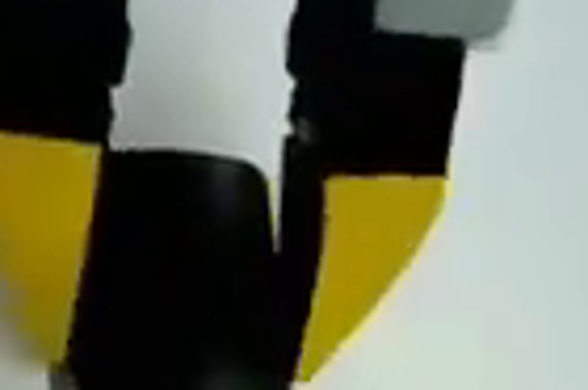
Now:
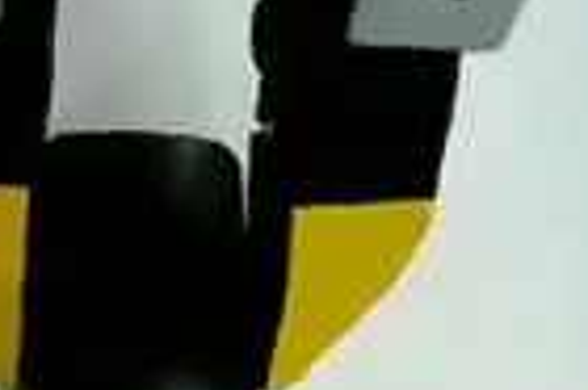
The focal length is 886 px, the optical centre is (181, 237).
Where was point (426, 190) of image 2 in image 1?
[437, 171]
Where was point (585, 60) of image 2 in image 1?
[572, 107]
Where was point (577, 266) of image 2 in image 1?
[575, 281]
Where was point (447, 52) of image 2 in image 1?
[454, 42]
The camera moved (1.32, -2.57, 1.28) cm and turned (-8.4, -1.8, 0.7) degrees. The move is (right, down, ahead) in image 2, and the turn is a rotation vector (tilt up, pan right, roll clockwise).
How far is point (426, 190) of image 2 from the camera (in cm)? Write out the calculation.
In image 1: (437, 171)
Lens distortion: too large to triangulate
Estimated depth ≈ 12.7 cm
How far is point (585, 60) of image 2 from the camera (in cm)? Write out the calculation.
In image 1: (572, 107)
Lens distortion: too large to triangulate
Estimated depth ≈ 20.6 cm
